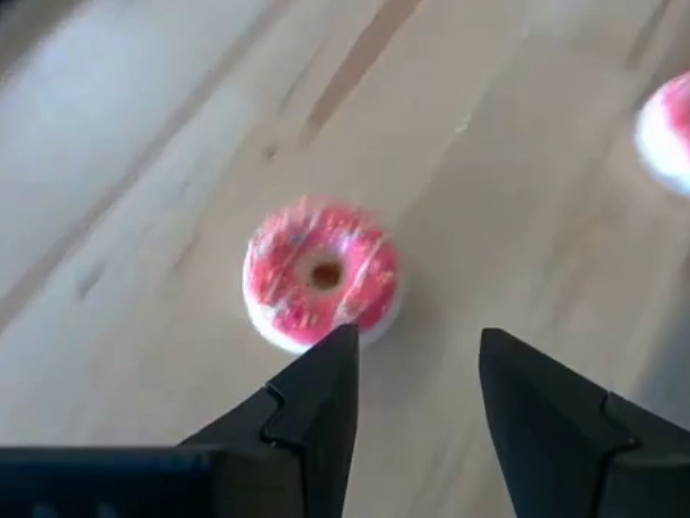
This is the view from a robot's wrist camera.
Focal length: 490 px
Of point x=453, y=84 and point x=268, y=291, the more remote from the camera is point x=453, y=84.
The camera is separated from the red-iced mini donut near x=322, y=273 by six inches.
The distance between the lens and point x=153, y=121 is eight inches.
